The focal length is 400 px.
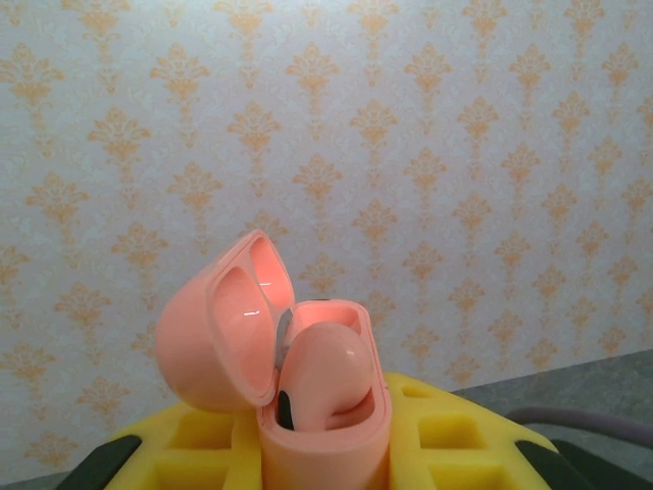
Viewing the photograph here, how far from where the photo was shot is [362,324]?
0.309ft

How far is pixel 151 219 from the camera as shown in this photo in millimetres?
456

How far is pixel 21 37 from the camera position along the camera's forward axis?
1.253ft

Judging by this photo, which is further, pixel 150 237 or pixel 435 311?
pixel 435 311

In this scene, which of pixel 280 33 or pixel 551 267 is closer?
pixel 280 33

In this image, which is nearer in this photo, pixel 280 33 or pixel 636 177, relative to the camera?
pixel 280 33

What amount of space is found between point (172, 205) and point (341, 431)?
0.440 m

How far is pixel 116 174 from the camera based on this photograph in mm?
434

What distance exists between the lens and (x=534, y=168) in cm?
55.3

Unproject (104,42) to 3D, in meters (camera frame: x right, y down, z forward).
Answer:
(-0.217, -0.204, 0.398)

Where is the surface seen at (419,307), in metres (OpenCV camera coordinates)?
(0.140, 0.088, 0.571)

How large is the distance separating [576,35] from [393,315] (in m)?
0.438

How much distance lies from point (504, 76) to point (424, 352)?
0.393 m

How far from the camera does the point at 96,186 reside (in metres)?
0.433

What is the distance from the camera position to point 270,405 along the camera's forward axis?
65 mm

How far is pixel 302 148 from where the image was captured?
18.61 inches

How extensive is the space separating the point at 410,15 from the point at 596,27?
26.1 cm

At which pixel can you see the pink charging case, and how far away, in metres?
(324, 430), 0.063 metres
